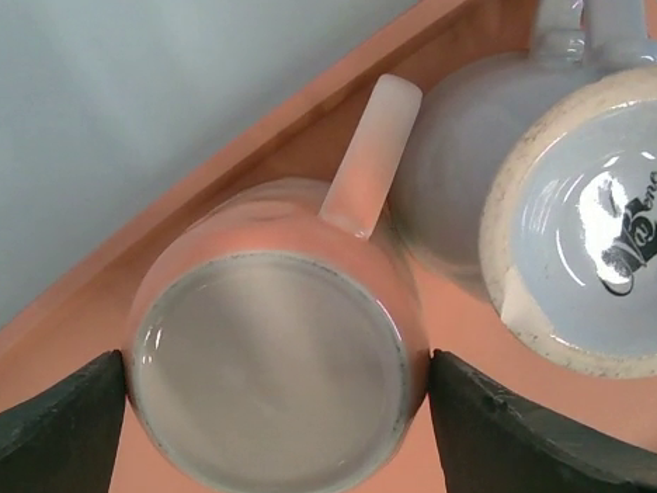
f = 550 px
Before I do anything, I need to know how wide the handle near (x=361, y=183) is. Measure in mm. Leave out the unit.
14
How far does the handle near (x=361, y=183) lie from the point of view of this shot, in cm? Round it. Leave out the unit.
14
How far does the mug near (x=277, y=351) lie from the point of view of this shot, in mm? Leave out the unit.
134
